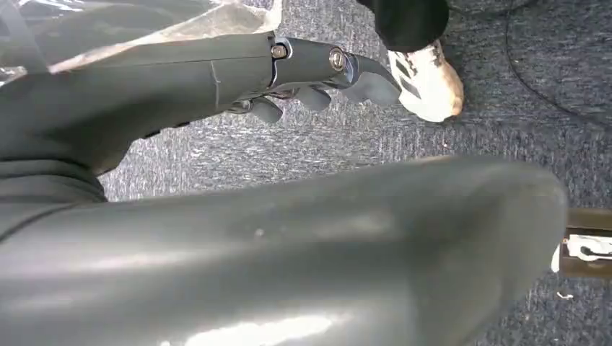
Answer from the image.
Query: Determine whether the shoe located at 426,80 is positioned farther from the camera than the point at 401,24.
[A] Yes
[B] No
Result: A
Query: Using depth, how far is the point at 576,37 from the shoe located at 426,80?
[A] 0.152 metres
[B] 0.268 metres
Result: B
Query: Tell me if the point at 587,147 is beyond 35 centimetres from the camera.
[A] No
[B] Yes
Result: B
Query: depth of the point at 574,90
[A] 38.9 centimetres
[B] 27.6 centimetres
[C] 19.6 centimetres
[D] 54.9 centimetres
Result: D
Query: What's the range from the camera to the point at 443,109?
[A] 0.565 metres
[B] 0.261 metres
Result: A
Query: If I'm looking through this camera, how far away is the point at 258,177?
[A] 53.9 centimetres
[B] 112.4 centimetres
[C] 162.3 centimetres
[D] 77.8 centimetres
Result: D
